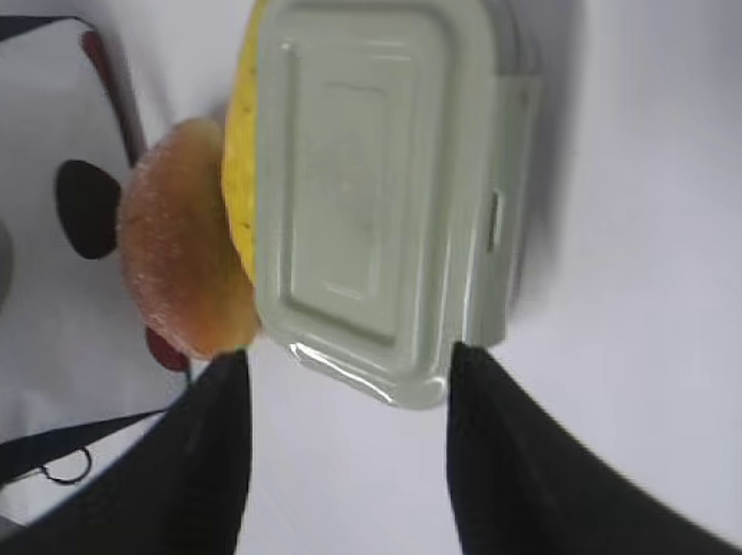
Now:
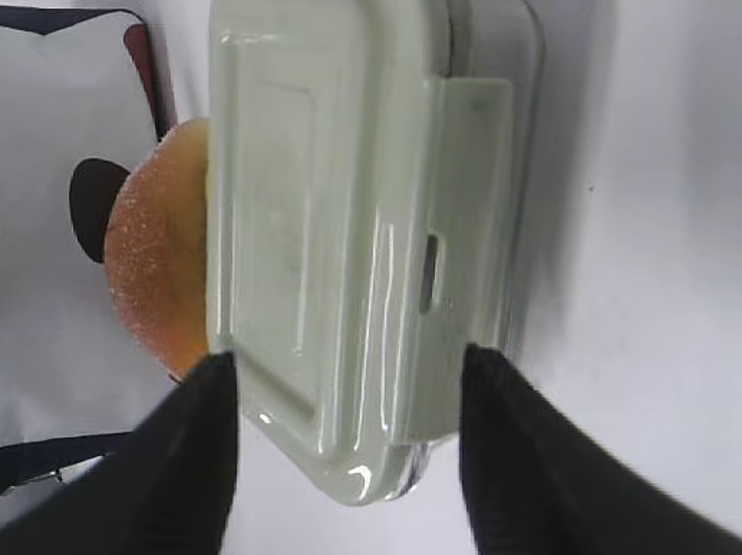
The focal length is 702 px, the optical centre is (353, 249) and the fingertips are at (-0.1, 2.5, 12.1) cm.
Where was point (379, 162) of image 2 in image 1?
[455, 141]
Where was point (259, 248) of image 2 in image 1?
[327, 218]
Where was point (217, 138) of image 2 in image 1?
[275, 130]
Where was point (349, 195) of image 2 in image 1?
[430, 167]
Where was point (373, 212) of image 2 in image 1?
[451, 178]
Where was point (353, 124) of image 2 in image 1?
[433, 112]
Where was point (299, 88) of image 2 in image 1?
[370, 87]
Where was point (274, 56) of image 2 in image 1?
[343, 62]
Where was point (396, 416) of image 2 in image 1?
[467, 332]
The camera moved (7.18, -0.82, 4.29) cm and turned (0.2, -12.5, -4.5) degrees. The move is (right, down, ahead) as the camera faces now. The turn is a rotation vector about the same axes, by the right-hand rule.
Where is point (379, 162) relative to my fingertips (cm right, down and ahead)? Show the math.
Same point in image 1: (455, 141)
Lens distortion: small
With the camera's turn undone = (455, 141) rotated by (-0.2, 12.5, 4.5) degrees = (628, 152)
Shift in x = 628 - 379 = 249 px
Pixels from centre = 628 - 353 = 275 px
Depth = (focal length * move right - pixels from centre * move ahead) / shift = (702 * 7.18 - 275 * 4.29) / 249 = (5040.36 - 1179.75) / 249 = 3860.61 / 249 = 15.5 cm
Right of the camera = (x - centre x) * depth / focal length = (379 - 353) * 15.5 / 702 = 0.6 cm
Down from the camera = (y - centre y) * depth / focal length = (162 - 249) * 15.5 / 702 = -1.9 cm
Offset = (right, down, depth) - fingertips = (0.6, -1.9, 15.5) - (-0.1, 2.5, 12.1) = (0.7, -4.4, 3.4) cm
If I closed now, would that point be between the fingertips? no
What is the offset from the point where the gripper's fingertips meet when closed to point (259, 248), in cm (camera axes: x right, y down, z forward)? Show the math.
Same point in image 1: (327, 218)
Lens distortion: small
With the camera's turn undone = (327, 218) rotated by (-0.2, 12.5, 4.5) degrees = (484, 224)
Shift in x = 484 - 259 = 225 px
Pixels from centre = 484 - 353 = 131 px
Depth = (focal length * move right - pixels from centre * move ahead) / shift = (702 * 7.18 - 131 * 4.29) / 225 = (5040.36 - 561.99) / 225 = 4478.37 / 225 = 19.9 cm
Right of the camera = (x - centre x) * depth / focal length = (259 - 353) * 19.9 / 702 = -2.7 cm
Down from the camera = (y - centre y) * depth / focal length = (248 - 249) * 19.9 / 702 = 0.0 cm
Offset = (right, down, depth) - fingertips = (-2.7, 0.0, 19.9) - (-0.1, 2.5, 12.1) = (-2.6, -2.5, 7.8) cm
If I closed now, would that point be between the fingertips? no
